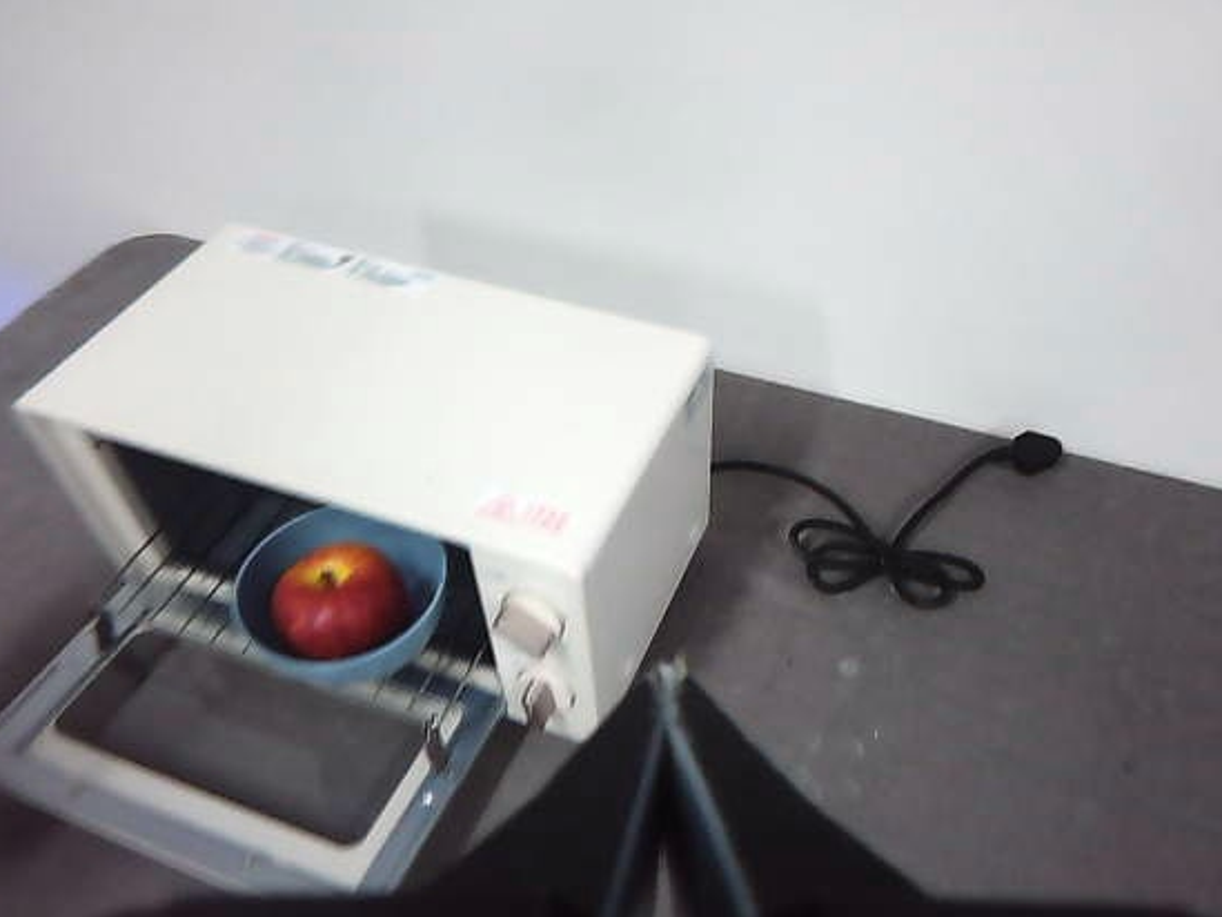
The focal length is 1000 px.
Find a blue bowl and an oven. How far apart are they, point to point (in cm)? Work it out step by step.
Blue bowl: pixel (341, 666), depth ≈ 54.1 cm
Oven: pixel (419, 424), depth ≈ 56.1 cm
Difference in the image plane ≈ 13.8 cm
Depth difference = 56.1 − 54.1 = 2.0 cm
Distance = √(difference in the image plane² + depth difference²) = √(13.8² + 2.0²) = 13.9 cm
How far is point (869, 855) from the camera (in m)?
0.087
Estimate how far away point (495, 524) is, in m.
0.512
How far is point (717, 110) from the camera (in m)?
0.725
